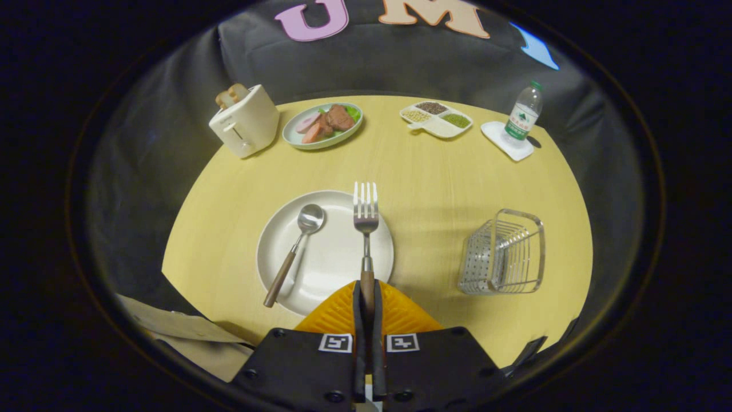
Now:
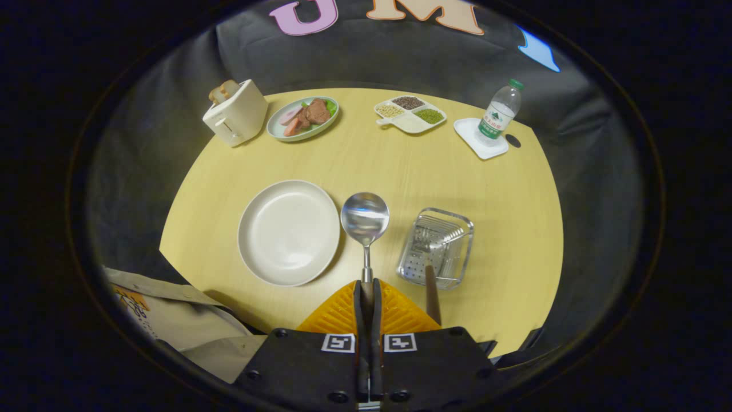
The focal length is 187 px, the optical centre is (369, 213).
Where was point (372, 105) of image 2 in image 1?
[396, 110]
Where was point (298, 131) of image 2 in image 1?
[320, 138]
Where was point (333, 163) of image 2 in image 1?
[366, 171]
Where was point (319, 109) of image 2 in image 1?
[341, 115]
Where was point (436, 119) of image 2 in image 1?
[464, 124]
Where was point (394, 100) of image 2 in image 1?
[418, 106]
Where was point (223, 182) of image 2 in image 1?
[234, 196]
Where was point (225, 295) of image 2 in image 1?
[243, 329]
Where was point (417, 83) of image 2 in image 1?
[433, 89]
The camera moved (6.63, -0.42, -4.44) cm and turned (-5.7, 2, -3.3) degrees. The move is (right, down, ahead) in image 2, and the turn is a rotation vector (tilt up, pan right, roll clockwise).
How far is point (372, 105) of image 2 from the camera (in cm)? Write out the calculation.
Same point in image 1: (396, 110)
Lens distortion: too large to triangulate
Depth by eye: about 45.7 cm
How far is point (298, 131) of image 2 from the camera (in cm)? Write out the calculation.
Same point in image 1: (320, 138)
Lens distortion: too large to triangulate
Depth by eye: about 40.9 cm
